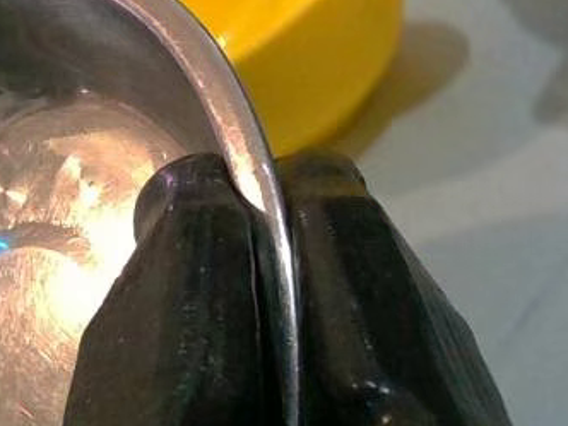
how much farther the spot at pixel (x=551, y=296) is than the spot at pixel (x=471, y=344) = 3.2 inches
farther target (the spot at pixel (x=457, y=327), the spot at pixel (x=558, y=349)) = The spot at pixel (x=558, y=349)
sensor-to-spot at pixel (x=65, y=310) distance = 5.4 inches
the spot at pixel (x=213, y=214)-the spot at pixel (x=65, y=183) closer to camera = The spot at pixel (x=213, y=214)
